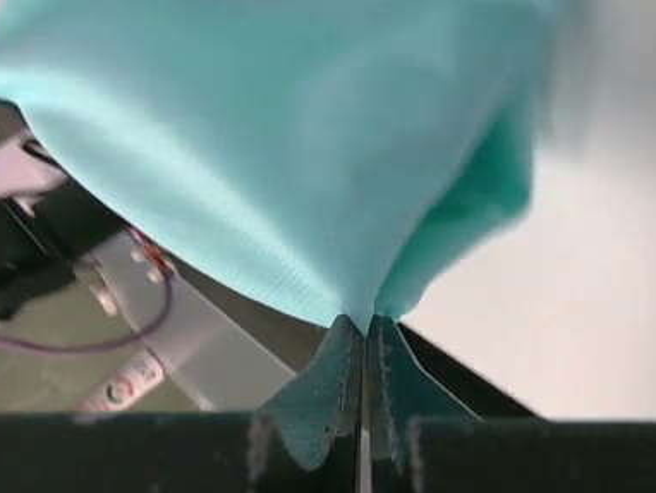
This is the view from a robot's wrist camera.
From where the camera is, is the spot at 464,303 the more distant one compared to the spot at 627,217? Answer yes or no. yes
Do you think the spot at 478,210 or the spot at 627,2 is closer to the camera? Of the spot at 478,210 and the spot at 627,2, the shallower in depth is the spot at 627,2.
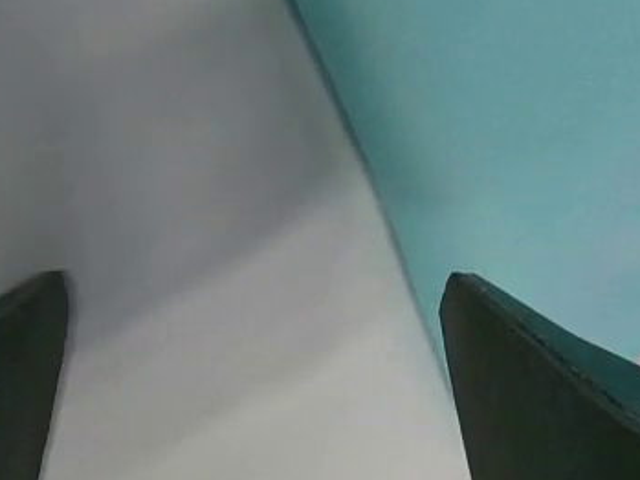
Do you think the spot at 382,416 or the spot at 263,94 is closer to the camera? Of the spot at 382,416 and the spot at 263,94, the shallower in depth is the spot at 263,94.
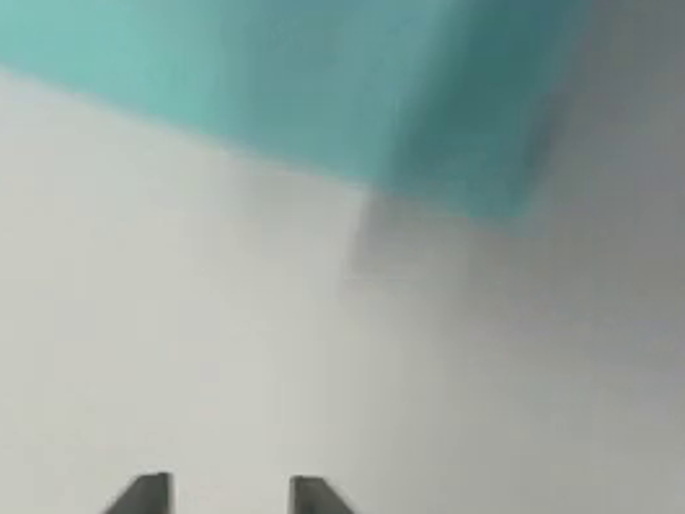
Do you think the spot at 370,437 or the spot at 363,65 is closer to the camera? Of the spot at 370,437 and the spot at 363,65, the shallower in depth is the spot at 363,65.
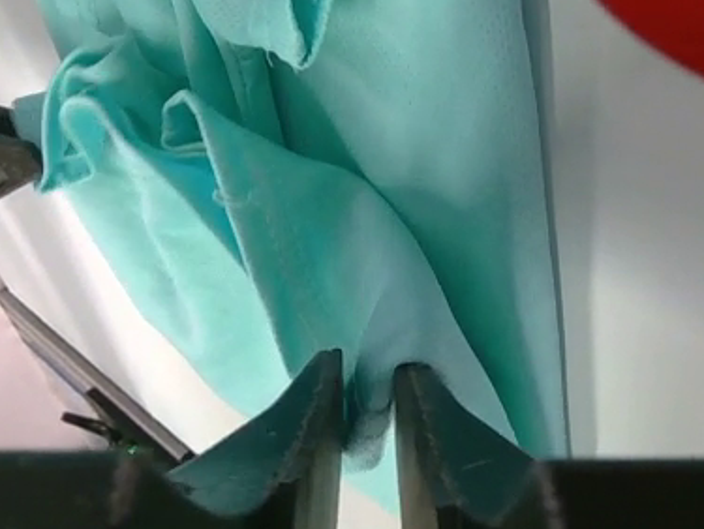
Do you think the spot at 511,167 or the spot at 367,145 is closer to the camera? Of the spot at 511,167 and the spot at 367,145, the shallower in depth is the spot at 511,167.
